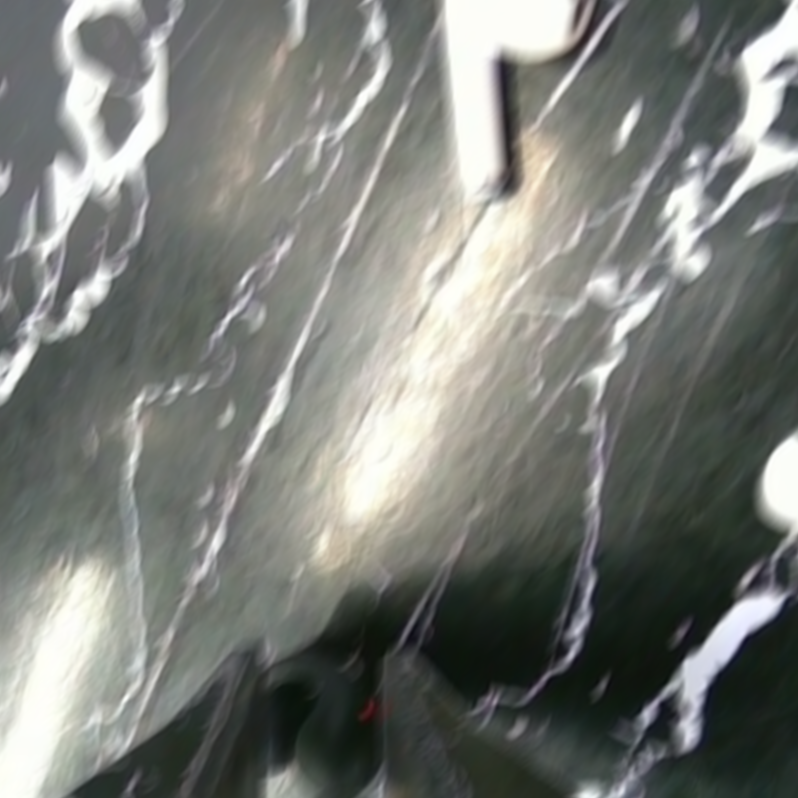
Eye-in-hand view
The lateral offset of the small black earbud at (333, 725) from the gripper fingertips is 3 mm to the right.
